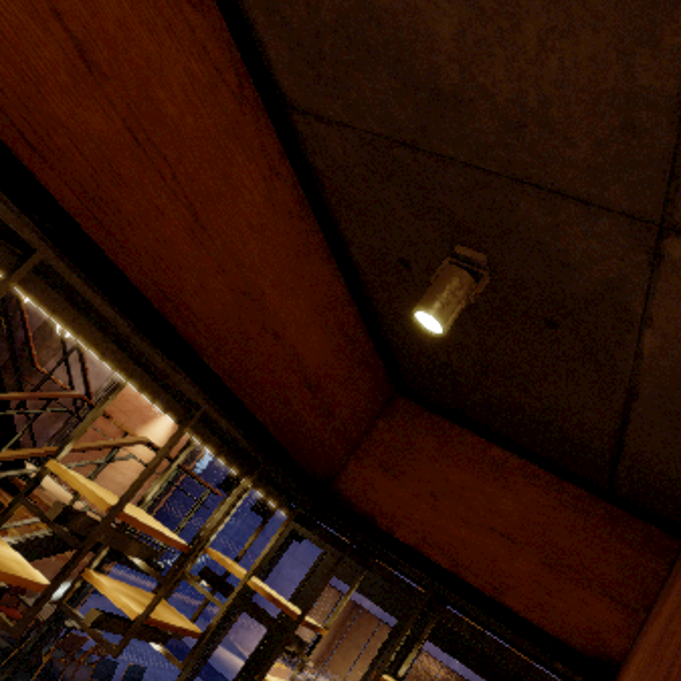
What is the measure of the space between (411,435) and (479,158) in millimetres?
2491

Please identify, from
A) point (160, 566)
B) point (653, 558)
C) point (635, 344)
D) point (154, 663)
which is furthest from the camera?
point (154, 663)

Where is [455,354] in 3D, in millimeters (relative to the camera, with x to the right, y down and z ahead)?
(639, 88, 3475)

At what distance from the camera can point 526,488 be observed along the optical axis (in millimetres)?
3853

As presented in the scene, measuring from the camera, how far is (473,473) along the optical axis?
4007 mm

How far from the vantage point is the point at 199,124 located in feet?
8.03

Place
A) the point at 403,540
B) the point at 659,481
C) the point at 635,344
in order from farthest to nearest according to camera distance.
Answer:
the point at 403,540 → the point at 659,481 → the point at 635,344

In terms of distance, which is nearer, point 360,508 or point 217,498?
point 360,508

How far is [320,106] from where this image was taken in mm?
2487

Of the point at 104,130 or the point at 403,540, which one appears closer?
the point at 104,130

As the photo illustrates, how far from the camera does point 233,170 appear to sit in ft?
8.67

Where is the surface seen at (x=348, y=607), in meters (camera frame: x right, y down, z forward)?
(0.47, 12.83, 30.07)

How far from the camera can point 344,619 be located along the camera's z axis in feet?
99.3

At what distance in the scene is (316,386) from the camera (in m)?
3.68

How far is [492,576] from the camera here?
363 centimetres

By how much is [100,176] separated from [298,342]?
1.39m

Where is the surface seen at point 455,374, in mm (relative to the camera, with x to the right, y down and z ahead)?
(682, 211, 3700)

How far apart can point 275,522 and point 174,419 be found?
80.9 feet

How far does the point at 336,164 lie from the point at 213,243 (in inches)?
23.3

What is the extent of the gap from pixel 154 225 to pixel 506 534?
2.62m

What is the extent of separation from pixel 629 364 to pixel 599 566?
160 centimetres

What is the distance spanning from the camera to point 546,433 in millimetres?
3544
